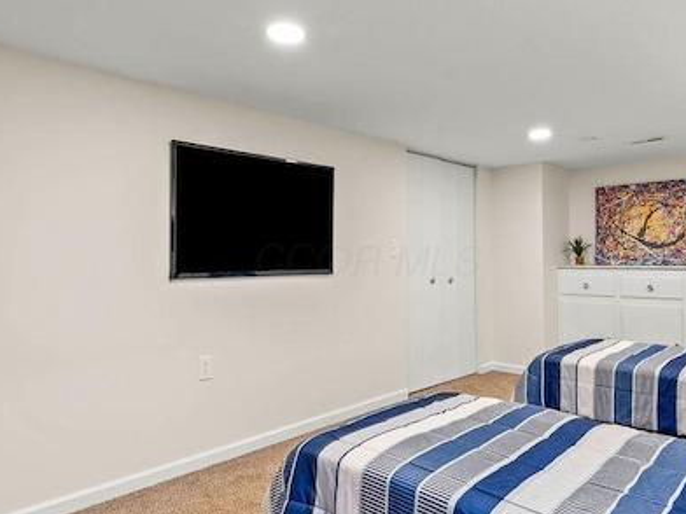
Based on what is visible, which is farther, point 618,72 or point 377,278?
point 377,278

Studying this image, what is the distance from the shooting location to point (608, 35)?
217cm

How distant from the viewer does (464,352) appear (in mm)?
5118

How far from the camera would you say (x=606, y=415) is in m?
2.90

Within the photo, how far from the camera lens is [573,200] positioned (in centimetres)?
530

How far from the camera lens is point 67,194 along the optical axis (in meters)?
2.55

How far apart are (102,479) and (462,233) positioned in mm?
3655

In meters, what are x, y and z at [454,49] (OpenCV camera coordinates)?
(0.50, -0.93, 2.35)

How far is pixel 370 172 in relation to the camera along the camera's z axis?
13.2 ft

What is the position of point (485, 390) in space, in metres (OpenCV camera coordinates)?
(1.27, 1.19, 4.61)

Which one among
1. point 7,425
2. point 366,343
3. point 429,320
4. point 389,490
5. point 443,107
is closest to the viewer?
point 389,490

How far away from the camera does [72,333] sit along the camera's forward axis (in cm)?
257

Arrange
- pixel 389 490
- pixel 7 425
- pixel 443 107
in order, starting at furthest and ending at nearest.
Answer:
1. pixel 443 107
2. pixel 7 425
3. pixel 389 490

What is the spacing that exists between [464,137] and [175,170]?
7.15 ft

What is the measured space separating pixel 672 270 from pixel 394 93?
114 inches

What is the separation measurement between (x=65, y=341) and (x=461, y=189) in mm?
3686

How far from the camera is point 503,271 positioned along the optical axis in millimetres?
5270

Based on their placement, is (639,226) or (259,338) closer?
(259,338)

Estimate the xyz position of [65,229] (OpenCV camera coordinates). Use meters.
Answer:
(-1.30, -0.13, 2.55)

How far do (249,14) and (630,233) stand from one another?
4.21 m

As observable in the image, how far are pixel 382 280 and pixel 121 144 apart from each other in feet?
7.03

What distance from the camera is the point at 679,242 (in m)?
4.55

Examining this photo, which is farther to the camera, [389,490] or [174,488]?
[174,488]
